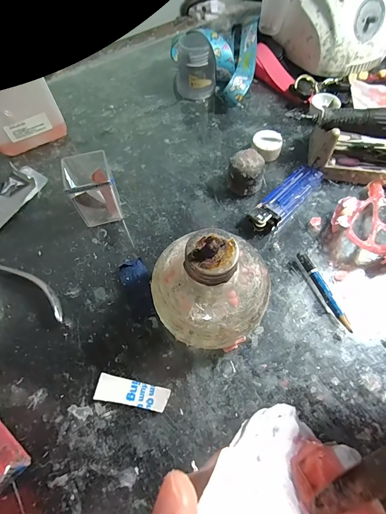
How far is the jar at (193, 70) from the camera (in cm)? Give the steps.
Opposite edges: (195, 30), (195, 101)
Real span across the view ~ 7.6 cm
Span in the image = 101 - 30 = 71 px
Focal length ~ 300 px
Depth = focal length * real span / span in the image = 300 * 7.6 / 71 = 32.1 cm
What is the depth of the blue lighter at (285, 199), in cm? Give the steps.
Opposite edges: (256, 229), (316, 169)
Real span across the view ~ 7.4 cm
Span in the image = sqrt((316 - 256)**2 + (229 - 169)**2) = 85 px
Depth = focal length * real span / span in the image = 300 * 7.4 / 85 = 26.1 cm
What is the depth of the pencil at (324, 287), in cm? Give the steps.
Opposite edges: (299, 252), (351, 333)
Real span across the view ~ 7.1 cm
Span in the image = sqrt((351 - 299)**2 + (333 - 252)**2) = 96 px
Depth = focal length * real span / span in the image = 300 * 7.1 / 96 = 22.2 cm
